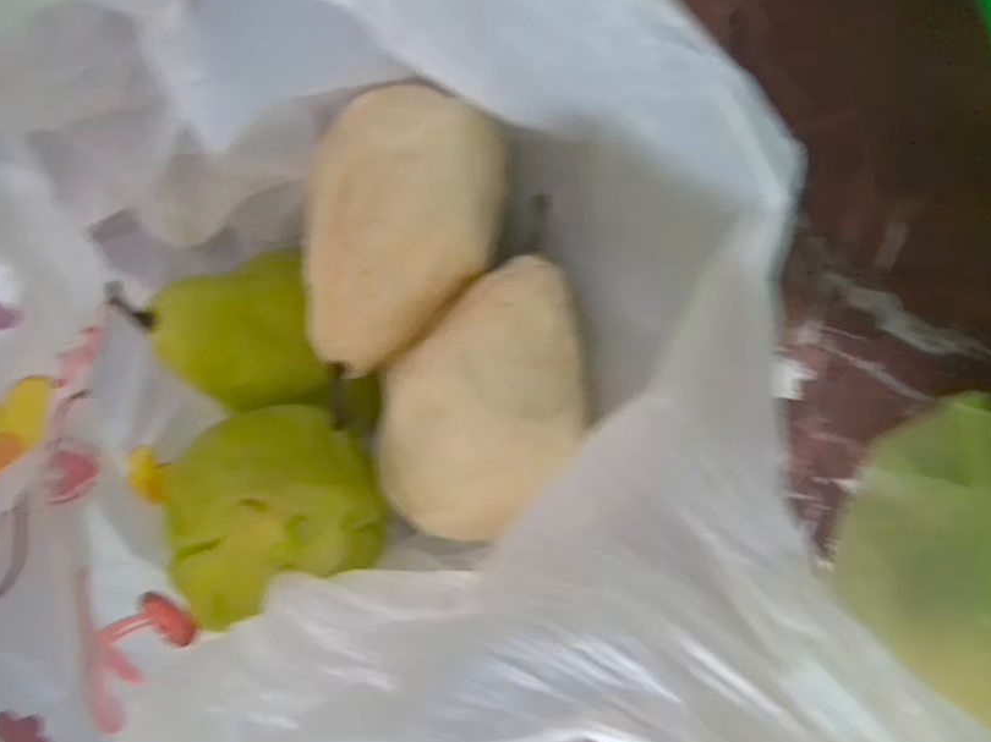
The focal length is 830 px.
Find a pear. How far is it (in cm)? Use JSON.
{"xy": [488, 396], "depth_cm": 24.6}
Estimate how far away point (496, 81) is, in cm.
24.3
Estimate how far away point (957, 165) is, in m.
0.24
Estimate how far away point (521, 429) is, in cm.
24.7
